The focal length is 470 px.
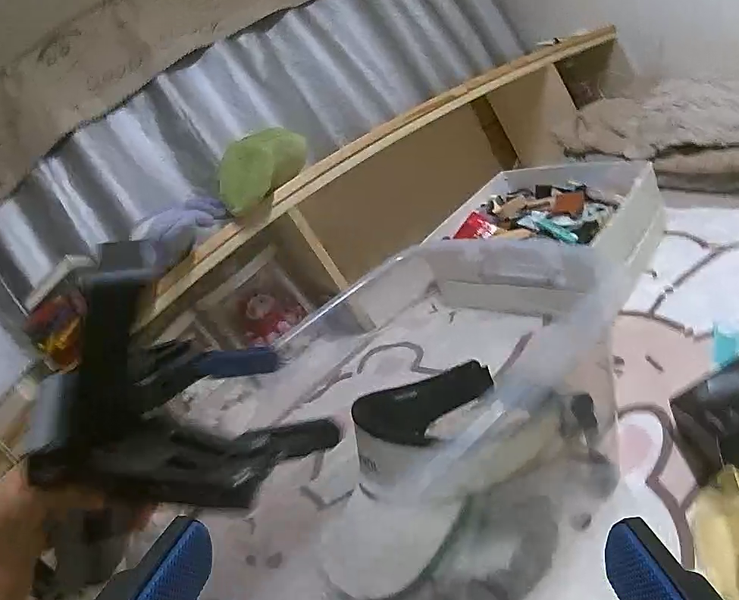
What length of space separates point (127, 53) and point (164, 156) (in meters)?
0.269

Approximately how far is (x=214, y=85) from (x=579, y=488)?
3.349 feet

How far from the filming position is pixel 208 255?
2.189 ft

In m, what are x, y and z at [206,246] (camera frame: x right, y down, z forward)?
(-0.240, -0.085, 0.664)

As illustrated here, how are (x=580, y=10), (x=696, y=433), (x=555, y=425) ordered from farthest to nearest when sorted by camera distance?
(x=580, y=10) > (x=696, y=433) > (x=555, y=425)

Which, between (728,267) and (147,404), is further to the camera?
(728,267)

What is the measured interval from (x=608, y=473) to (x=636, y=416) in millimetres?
104

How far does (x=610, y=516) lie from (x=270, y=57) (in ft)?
3.626

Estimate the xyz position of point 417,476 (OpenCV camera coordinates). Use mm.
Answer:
(21, 79, 199)

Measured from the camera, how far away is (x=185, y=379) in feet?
0.862

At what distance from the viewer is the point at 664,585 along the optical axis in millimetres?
64

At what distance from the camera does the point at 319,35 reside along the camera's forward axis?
1.029 metres

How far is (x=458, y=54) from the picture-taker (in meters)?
1.178

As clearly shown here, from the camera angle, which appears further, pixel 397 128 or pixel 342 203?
pixel 342 203

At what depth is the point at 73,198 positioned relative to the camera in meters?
0.813

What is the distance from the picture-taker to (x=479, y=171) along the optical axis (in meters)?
1.179

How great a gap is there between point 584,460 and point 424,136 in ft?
3.129

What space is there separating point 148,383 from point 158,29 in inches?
37.76

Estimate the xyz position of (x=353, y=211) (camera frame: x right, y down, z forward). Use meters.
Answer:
(-0.037, -0.196, 1.030)

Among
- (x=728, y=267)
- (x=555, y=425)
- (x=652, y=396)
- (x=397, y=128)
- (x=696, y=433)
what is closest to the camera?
(x=555, y=425)

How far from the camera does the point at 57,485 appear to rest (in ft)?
0.544

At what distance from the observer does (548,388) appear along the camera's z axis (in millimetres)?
227

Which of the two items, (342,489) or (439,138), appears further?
(439,138)
